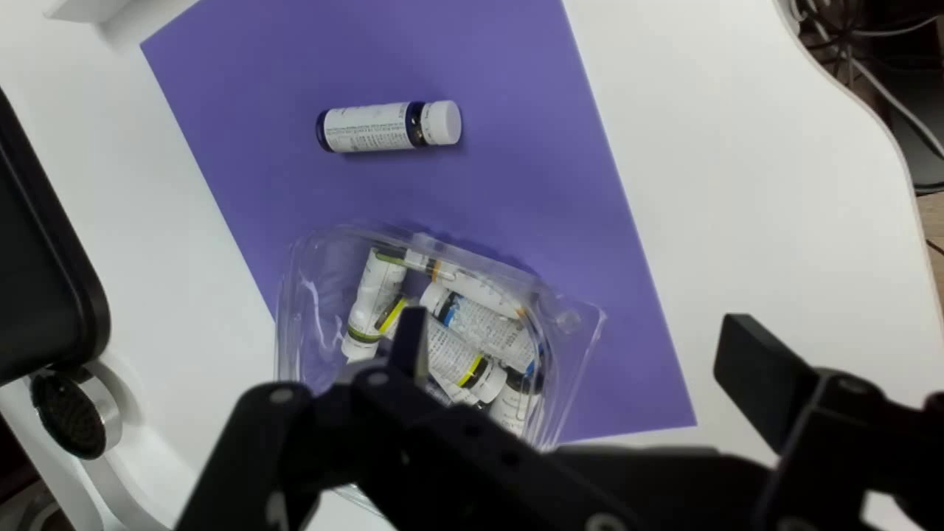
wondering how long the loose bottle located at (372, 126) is 8.2 centimeters
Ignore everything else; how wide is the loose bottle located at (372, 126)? 2.4 centimeters
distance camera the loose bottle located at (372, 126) 28.4 centimeters
